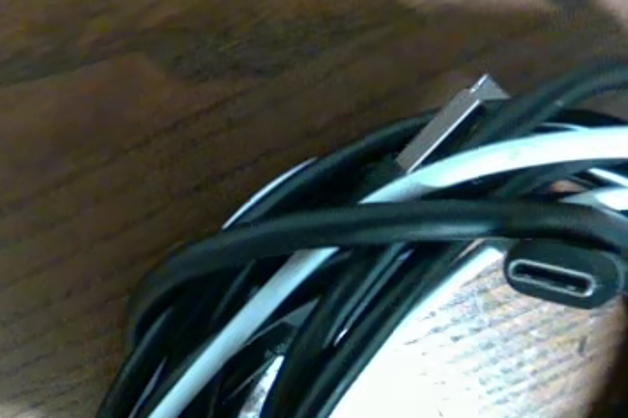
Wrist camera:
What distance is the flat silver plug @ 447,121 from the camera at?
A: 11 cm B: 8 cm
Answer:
B
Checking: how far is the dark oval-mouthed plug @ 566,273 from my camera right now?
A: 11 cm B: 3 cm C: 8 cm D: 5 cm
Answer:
C
